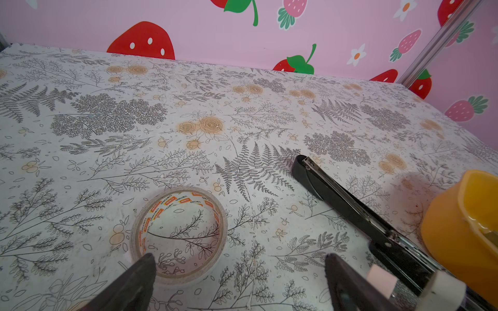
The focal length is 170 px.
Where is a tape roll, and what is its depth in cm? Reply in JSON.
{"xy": [180, 226], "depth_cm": 19.6}
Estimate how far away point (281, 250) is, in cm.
20.0
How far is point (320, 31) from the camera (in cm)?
50.2
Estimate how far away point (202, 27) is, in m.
0.436
